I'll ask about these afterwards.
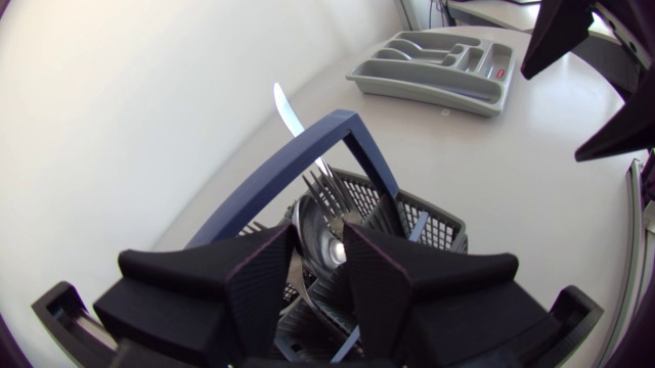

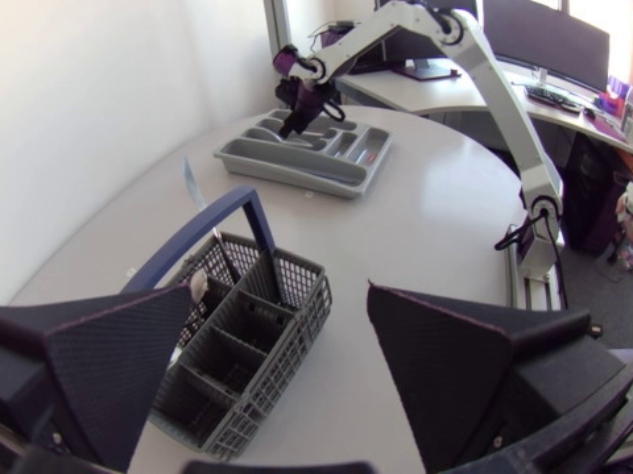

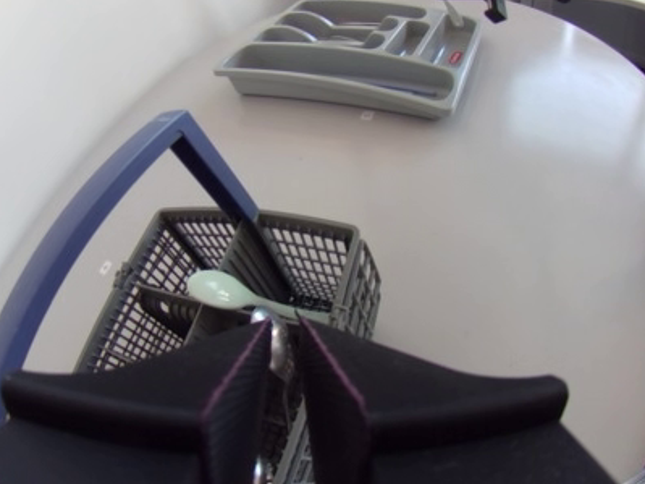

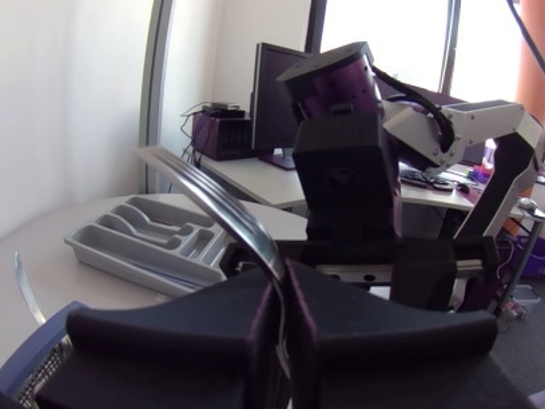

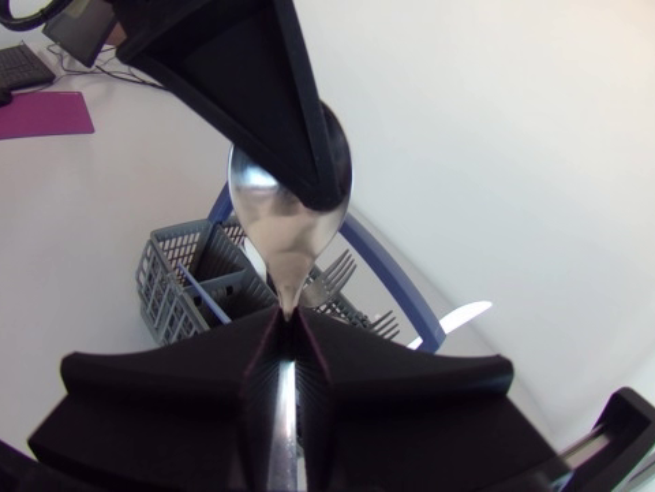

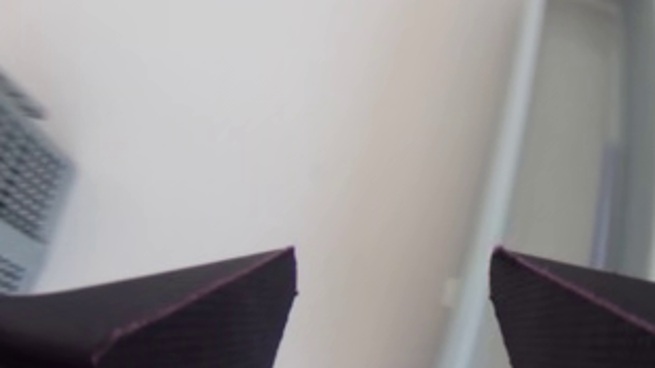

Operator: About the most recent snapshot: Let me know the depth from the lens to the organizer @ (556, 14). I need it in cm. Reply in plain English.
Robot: Seen from the camera, the organizer @ (556, 14) lies at a depth of 29.6 cm.
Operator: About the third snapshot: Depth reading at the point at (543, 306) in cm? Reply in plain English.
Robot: The point at (543, 306) lies at roughly 26.3 cm from the camera.
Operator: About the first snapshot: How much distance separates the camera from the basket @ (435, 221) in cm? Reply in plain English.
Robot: The basket @ (435, 221) is at a depth of 16.9 cm.
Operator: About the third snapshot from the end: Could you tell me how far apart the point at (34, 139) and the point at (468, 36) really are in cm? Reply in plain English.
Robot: The distance of the point at (34, 139) from the point at (468, 36) is about 288.0 cm.
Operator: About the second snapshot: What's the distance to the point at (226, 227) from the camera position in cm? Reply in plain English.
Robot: Along the camera's viewing axis, the point at (226, 227) is 54.4 cm out.
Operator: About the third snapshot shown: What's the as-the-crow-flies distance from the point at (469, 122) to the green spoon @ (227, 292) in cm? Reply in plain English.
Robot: Measured in 3D, the distance from the point at (469, 122) to the green spoon @ (227, 292) is 35.3 cm.
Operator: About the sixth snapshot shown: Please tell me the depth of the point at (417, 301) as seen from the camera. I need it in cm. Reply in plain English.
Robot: The estimated depth of the point at (417, 301) from the camera is 23.4 cm.
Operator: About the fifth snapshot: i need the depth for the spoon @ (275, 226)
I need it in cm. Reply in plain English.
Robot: Relative to the camera, the spoon @ (275, 226) sits at a depth of 9.3 cm.
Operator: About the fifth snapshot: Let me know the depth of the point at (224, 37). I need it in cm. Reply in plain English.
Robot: The distance from the camera to the point at (224, 37) is 6.9 cm.
